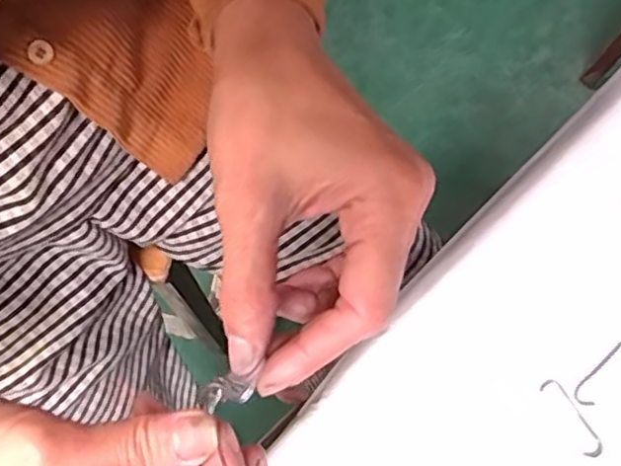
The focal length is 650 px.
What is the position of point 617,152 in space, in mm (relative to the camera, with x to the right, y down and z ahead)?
(168, -44, 360)

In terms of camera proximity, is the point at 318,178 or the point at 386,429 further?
the point at 386,429

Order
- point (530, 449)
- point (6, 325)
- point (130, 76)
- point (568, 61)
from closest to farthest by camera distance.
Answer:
point (530, 449) → point (130, 76) → point (6, 325) → point (568, 61)

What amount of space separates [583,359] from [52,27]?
30.7 cm

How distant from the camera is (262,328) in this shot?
21.2 cm

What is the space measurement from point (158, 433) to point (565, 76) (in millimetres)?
1258

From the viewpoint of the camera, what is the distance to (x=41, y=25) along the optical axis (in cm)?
30.2

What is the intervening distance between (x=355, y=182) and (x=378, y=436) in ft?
0.545

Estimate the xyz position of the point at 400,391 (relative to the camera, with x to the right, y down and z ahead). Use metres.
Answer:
(0.045, 0.080, 0.328)

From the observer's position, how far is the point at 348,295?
0.672 feet

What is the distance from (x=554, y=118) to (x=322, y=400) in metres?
1.109

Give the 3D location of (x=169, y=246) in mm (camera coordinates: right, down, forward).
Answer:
(-100, 9, 457)

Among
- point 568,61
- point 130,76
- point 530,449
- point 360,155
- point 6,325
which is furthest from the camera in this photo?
point 568,61

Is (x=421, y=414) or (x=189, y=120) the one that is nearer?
(x=421, y=414)

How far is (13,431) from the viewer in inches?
7.37

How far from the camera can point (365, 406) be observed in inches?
12.77

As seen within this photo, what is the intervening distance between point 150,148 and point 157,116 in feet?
0.068

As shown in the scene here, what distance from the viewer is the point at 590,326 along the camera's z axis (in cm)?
33.5

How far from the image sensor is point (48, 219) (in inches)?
14.75

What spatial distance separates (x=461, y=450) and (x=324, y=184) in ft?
0.582

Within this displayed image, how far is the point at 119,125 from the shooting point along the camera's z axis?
36.0 cm

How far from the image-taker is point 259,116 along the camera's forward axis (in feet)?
0.684

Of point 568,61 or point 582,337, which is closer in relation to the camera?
point 582,337
